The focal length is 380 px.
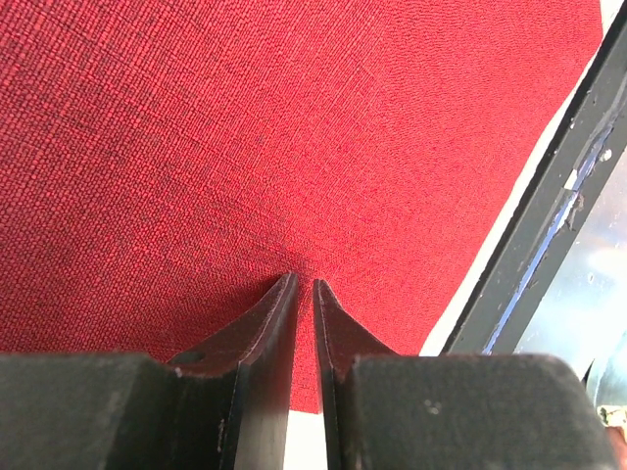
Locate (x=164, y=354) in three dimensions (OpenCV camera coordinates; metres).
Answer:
(-0.052, 0.039, 0.130)

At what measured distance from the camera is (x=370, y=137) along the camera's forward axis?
0.476ft

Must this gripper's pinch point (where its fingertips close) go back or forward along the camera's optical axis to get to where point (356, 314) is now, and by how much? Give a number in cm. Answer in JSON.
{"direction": "forward", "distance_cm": 2.7}

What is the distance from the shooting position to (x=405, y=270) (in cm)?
18.4

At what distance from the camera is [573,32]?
193 millimetres

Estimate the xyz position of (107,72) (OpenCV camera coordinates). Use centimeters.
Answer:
(-5.1, -4.1, 9.4)

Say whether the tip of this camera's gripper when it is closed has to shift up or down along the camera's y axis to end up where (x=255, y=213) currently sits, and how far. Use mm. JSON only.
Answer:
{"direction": "up", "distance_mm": 27}

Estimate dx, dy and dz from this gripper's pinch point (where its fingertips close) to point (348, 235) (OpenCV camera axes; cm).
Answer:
(1.9, -2.0, 0.8)

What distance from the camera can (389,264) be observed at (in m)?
0.177

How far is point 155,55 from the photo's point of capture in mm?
98

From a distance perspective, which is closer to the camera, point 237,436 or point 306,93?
point 237,436

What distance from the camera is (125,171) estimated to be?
0.103m

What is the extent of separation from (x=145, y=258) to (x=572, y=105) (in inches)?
11.39

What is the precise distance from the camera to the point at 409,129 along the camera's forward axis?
0.507 feet

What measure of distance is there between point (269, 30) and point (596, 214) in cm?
39.1

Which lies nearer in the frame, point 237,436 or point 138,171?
point 237,436

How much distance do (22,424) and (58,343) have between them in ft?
0.312

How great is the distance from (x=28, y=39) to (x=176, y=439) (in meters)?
0.091

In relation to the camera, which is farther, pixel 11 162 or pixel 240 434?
pixel 11 162

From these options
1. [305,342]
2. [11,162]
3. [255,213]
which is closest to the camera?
[11,162]

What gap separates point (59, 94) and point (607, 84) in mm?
346

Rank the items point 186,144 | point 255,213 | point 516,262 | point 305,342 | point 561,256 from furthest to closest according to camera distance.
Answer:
point 561,256 → point 516,262 → point 305,342 → point 255,213 → point 186,144

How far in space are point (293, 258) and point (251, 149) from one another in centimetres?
4.5

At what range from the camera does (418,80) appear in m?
0.148

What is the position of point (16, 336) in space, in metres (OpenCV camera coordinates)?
(-0.081, 0.026, 0.103)

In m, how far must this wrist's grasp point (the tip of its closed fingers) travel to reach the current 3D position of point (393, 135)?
0.070

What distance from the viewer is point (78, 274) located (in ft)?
0.348
